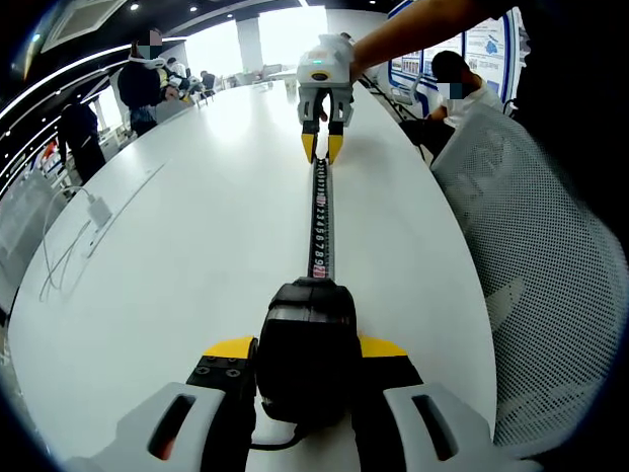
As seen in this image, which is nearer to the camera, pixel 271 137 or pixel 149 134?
pixel 271 137

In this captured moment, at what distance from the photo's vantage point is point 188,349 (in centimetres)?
14.5

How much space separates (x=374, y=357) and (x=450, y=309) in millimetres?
129

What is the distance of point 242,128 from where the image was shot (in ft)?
1.688

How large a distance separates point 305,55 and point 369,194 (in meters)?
0.218

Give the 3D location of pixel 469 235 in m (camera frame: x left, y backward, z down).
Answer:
(-0.224, -0.251, -0.001)

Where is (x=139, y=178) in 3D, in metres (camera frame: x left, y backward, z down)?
(0.434, -0.385, -0.144)

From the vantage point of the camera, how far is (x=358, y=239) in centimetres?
22.5

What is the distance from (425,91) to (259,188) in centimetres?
321.5

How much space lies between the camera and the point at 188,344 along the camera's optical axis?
0.148 m

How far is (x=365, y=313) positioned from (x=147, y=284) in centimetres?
23.8

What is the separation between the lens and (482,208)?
23.2cm

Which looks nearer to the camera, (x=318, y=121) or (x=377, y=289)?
(x=377, y=289)

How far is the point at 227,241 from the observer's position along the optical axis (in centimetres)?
22.9

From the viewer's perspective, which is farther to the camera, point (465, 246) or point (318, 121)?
point (318, 121)

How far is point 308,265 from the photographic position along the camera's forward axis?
203 mm

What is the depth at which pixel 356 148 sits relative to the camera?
38.0cm

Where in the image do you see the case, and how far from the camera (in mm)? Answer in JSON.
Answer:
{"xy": [308, 347], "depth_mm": 75}
